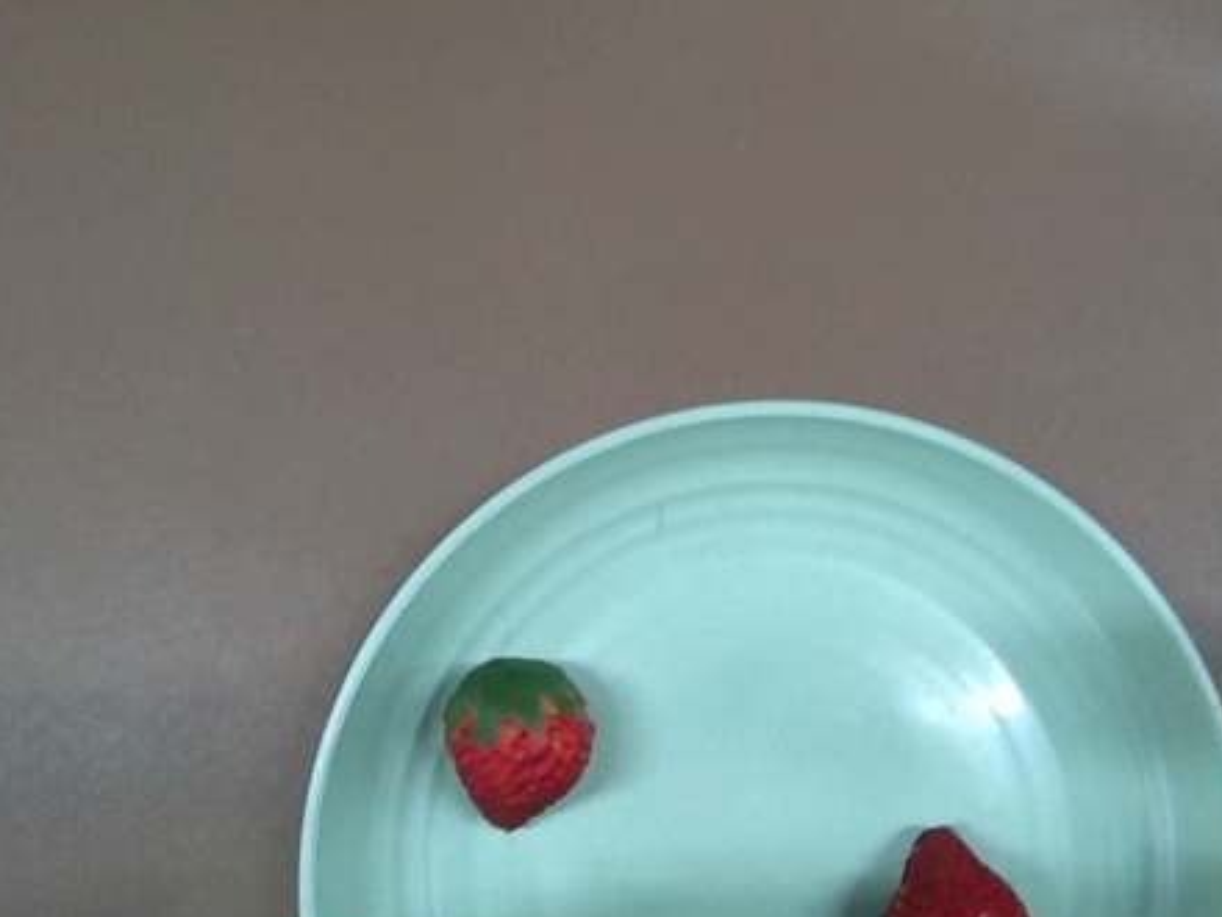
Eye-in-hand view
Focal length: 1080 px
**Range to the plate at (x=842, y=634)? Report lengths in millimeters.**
approx. 246 millimeters

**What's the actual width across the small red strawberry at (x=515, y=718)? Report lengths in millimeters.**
approx. 29 millimeters

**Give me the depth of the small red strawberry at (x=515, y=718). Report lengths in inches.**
approx. 8.6 inches

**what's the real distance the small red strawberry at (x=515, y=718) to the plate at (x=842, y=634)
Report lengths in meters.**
approx. 0.077 meters

